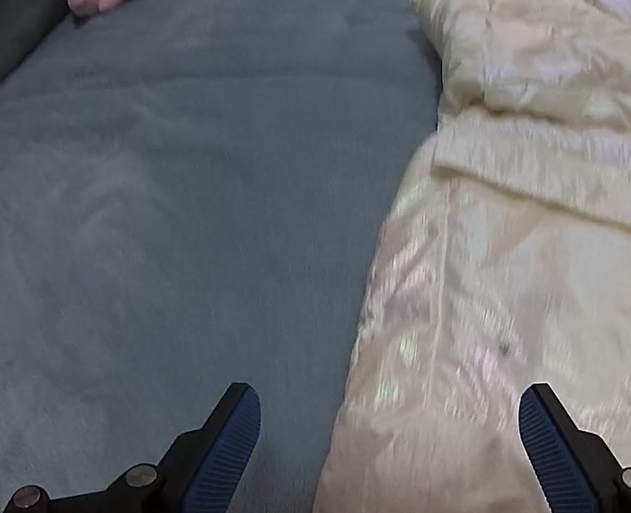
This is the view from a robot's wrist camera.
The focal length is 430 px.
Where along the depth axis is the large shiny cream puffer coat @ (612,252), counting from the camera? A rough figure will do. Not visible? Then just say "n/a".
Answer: about 20 centimetres
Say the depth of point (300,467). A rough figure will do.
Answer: about 18 centimetres
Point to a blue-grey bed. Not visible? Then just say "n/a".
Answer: (161,196)
